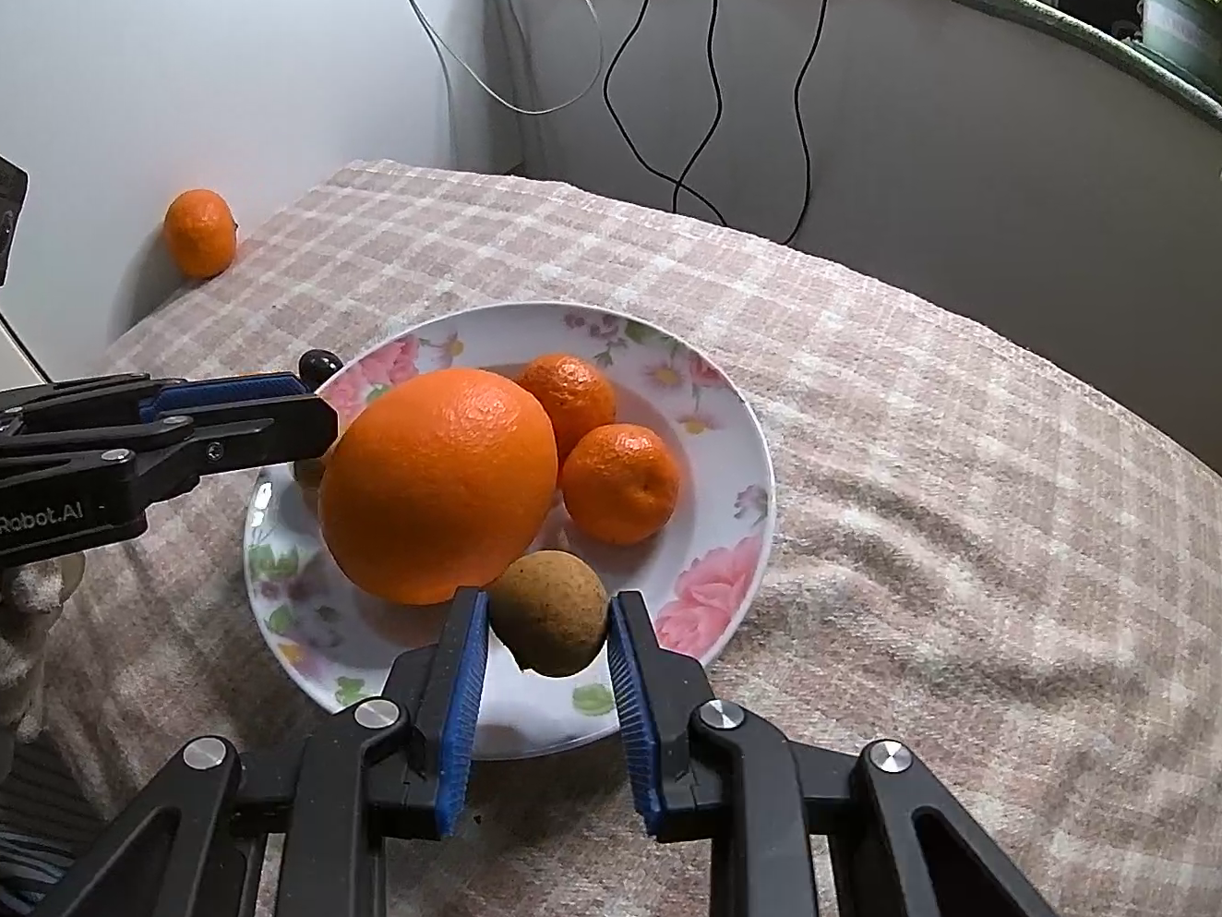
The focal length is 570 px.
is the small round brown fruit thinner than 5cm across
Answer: Yes.
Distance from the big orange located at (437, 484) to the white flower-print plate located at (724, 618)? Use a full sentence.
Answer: Between the white flower-print plate and the big orange, the distance is 8.3cm.
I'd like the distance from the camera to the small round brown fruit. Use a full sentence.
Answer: The small round brown fruit sits 11.0cm from the camera.
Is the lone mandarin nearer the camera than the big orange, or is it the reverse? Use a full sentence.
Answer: The nearer to the camera, of the lone mandarin and the big orange, is the big orange.
